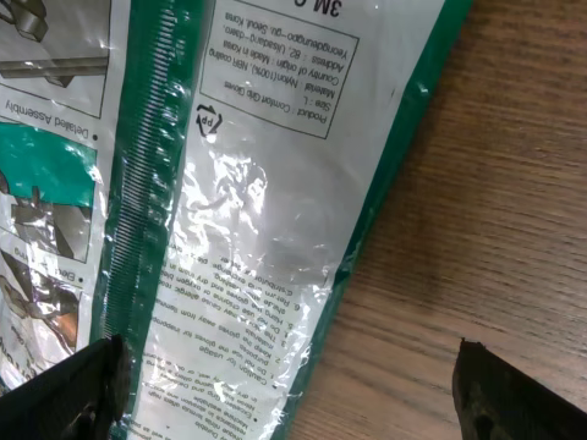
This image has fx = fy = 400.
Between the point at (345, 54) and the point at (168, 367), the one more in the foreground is the point at (345, 54).
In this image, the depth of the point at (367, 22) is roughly 80mm.
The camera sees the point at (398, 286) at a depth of 111mm.
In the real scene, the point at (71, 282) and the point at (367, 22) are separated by 116mm, point to point.
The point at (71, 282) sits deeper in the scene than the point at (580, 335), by 26mm.
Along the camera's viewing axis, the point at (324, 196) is 96mm out.
